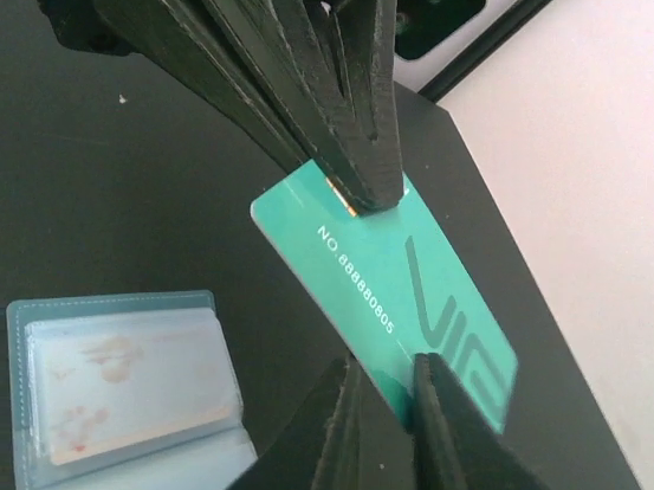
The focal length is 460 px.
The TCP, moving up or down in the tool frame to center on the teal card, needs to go 1.5 cm up.
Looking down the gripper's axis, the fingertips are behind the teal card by 1.7 cm.
